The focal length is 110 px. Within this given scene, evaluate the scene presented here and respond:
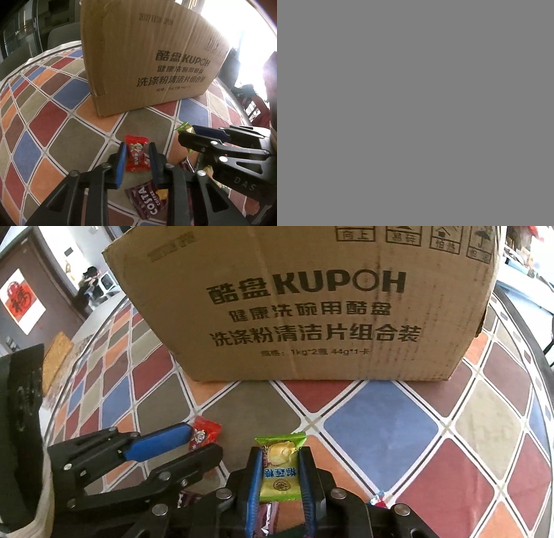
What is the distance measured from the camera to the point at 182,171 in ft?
0.220

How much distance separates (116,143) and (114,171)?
0.062 m

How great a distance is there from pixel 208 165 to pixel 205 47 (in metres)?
0.159

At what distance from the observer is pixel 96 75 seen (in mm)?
87

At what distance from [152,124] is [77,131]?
108 millimetres

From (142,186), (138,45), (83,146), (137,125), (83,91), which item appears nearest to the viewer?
(138,45)

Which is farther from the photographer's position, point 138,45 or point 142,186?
point 142,186

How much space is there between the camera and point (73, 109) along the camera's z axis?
0.492ft

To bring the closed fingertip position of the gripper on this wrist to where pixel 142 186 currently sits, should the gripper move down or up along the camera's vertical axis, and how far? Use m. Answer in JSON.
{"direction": "down", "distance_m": 0.041}

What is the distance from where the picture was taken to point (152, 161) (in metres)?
0.093

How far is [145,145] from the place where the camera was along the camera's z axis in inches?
4.77

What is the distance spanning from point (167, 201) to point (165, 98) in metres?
0.146

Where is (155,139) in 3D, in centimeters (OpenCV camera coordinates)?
(2.5, 2.9, 14.3)

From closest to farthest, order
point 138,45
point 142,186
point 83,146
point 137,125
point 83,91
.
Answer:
1. point 138,45
2. point 142,186
3. point 83,146
4. point 137,125
5. point 83,91

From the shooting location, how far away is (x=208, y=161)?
117 mm

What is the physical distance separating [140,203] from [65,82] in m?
0.254

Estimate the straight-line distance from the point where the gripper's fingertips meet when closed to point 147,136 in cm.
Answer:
2.2

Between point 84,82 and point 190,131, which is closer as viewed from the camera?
point 190,131

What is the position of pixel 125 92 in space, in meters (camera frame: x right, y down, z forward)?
(-0.014, -0.030, 0.120)

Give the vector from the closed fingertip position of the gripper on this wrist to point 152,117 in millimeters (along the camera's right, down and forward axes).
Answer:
(24, -36, 32)

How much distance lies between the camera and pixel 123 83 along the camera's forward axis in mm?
108

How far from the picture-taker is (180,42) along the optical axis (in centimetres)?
8.3

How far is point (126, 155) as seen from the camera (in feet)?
0.369

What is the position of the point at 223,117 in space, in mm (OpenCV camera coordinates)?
(205, -1, 192)

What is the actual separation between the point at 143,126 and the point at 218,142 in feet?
0.331

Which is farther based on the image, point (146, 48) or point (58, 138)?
point (58, 138)

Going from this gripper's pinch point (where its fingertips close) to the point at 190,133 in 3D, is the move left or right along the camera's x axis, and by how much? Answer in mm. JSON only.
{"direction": "right", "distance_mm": 60}
